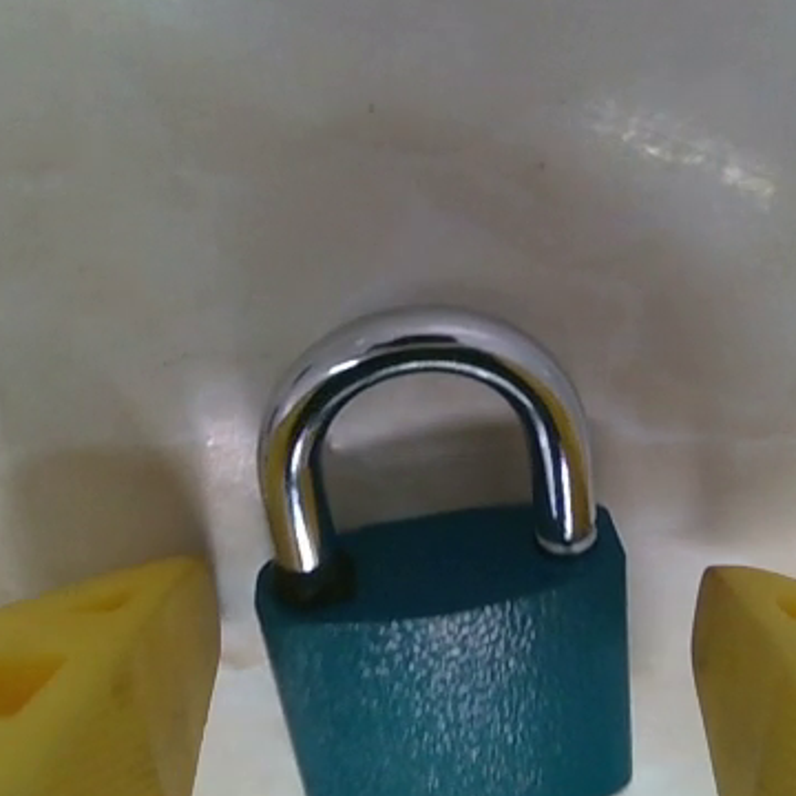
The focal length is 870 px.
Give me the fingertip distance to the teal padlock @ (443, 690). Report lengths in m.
0.010m

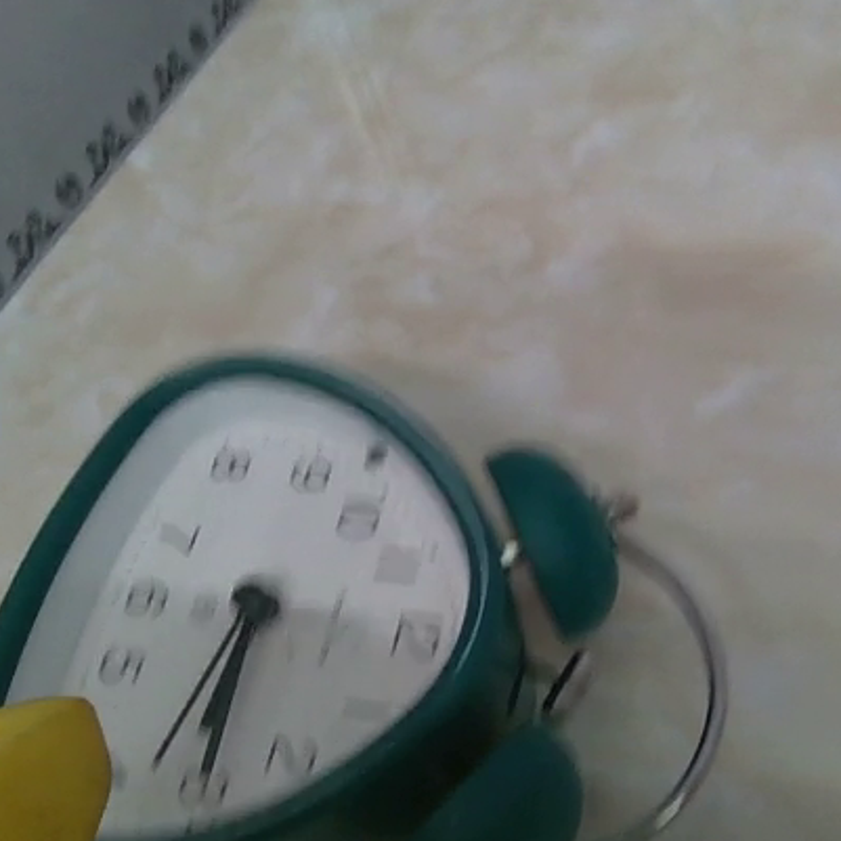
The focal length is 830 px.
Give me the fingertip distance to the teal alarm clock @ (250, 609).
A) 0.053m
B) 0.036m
A) 0.053m

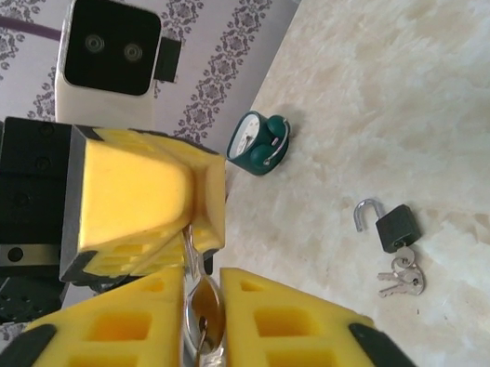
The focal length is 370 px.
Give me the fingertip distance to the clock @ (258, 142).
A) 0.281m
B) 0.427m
B) 0.427m

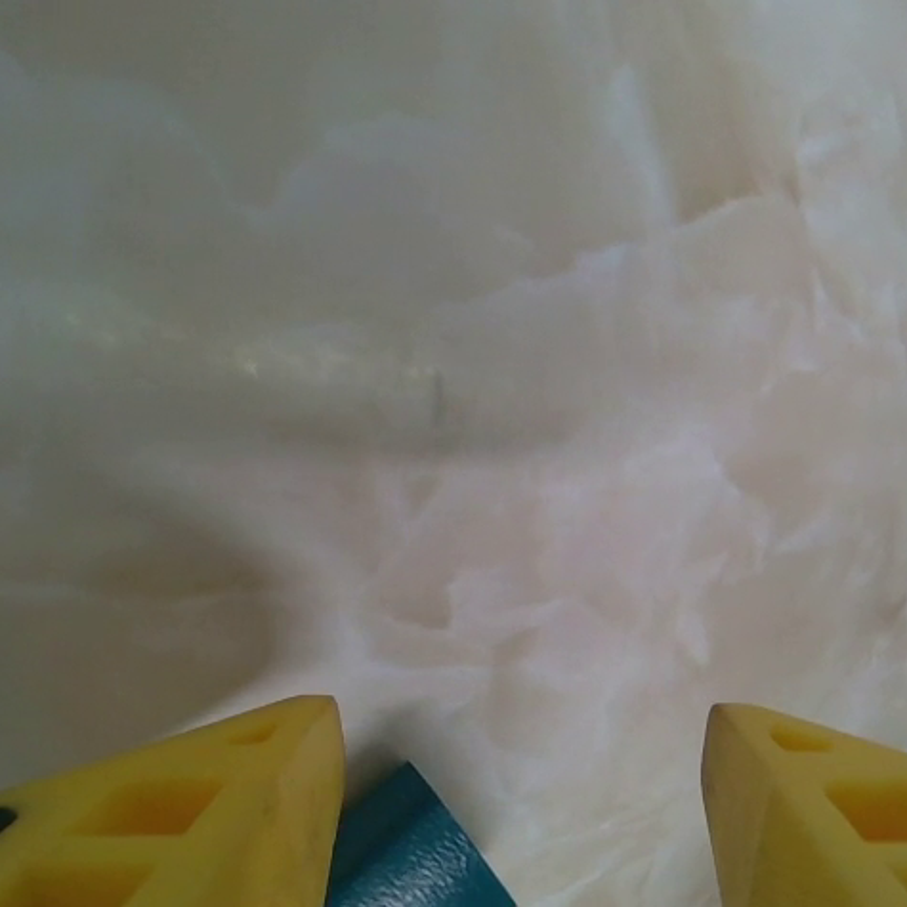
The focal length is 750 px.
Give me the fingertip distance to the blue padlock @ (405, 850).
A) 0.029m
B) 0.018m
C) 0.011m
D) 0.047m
A) 0.029m

